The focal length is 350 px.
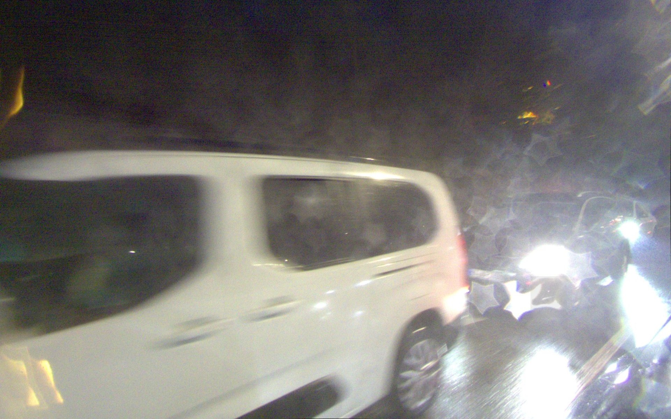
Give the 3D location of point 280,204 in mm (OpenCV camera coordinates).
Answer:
(-264, -7, 1825)

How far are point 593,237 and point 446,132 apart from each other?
1691 cm

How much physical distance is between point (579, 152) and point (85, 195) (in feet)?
110

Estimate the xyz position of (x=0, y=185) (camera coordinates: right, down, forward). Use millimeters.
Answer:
(-1047, -61, 1100)

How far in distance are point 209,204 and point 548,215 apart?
785 cm

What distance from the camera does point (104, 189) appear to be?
1.09m

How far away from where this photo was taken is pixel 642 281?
657cm

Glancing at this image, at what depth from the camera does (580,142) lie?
25.8 meters

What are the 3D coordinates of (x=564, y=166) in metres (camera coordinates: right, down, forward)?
(17.31, -2.81, 25.68)

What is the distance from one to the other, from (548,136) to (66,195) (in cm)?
2933

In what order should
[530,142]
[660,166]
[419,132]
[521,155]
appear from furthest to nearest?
[660,166]
[530,142]
[521,155]
[419,132]

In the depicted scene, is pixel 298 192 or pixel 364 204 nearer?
pixel 298 192

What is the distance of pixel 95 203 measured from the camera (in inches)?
51.0

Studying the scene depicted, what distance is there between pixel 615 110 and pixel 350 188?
3908 centimetres

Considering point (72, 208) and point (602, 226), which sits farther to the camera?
point (602, 226)

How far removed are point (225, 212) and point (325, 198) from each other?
63 cm

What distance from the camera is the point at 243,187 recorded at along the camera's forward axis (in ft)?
5.05

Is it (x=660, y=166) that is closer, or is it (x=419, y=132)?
(x=419, y=132)

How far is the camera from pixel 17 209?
112 cm

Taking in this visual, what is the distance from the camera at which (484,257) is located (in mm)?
5258

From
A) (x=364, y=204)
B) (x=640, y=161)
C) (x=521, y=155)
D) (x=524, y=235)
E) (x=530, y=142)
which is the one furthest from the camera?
(x=640, y=161)

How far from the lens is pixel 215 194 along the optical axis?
5.16 ft

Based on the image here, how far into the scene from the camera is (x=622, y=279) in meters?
6.72
